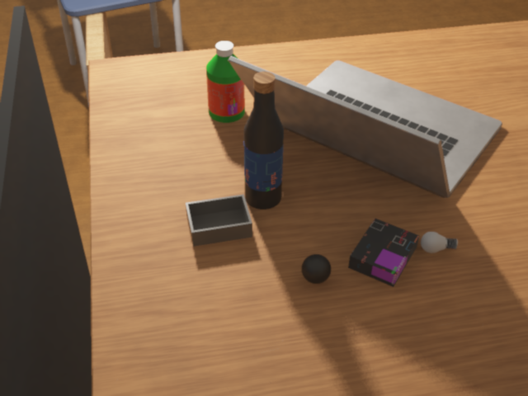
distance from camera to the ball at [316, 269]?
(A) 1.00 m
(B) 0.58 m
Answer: (A) 1.00 m
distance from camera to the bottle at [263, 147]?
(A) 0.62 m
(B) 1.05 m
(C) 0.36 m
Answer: (B) 1.05 m
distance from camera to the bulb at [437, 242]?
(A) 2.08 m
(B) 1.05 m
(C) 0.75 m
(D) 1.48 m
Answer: (B) 1.05 m
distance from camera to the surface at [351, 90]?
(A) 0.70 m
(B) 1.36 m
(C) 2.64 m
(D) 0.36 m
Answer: (B) 1.36 m
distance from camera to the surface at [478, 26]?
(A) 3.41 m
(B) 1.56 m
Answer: (B) 1.56 m
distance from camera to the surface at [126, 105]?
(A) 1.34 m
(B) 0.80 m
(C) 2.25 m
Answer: (A) 1.34 m
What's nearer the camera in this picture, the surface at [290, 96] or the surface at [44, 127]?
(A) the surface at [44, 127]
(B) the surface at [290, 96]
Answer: (B) the surface at [290, 96]
